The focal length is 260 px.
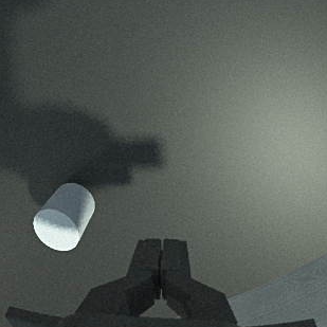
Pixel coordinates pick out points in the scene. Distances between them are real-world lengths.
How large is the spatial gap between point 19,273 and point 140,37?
256mm

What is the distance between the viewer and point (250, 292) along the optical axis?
23.50 inches

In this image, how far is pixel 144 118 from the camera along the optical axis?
0.562 ft

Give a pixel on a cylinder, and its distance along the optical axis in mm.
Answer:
(64,217), 157 mm

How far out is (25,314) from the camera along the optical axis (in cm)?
8.2

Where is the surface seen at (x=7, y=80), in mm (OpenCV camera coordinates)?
(-115, -62, 165)

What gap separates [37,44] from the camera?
155mm

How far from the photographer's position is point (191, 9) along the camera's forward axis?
144 mm

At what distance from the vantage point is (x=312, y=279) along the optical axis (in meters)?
0.513

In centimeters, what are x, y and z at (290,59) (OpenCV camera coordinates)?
(8.2, -7.0, 15.0)

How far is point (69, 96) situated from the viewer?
0.168 metres

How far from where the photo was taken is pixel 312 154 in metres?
0.172
